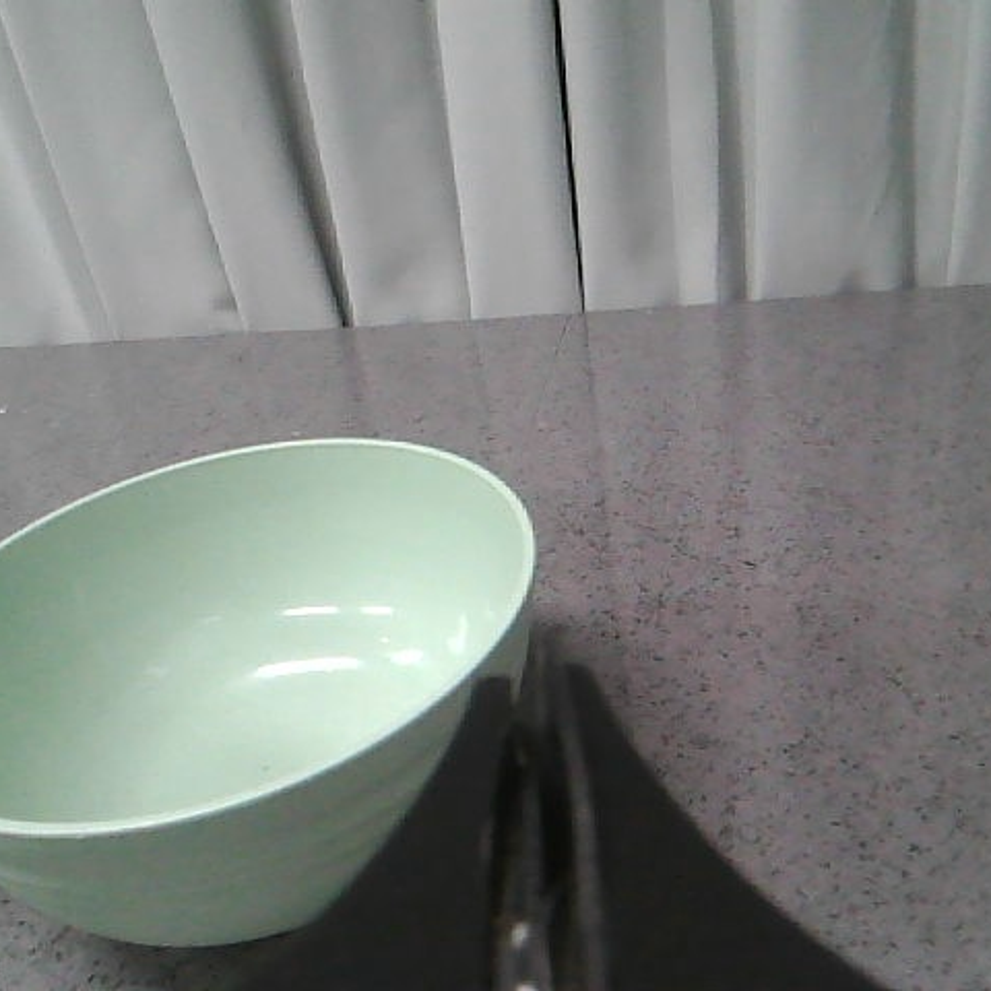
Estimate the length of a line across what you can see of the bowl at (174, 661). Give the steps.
True size ≈ 19.3 cm
Opposite edges: (14, 892), (386, 441)
Size in pixels = √((386 - 14)² + (892 - 441)²) = 585 px
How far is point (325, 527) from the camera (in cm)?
40.4
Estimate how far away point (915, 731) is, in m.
0.359
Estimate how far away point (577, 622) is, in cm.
43.8
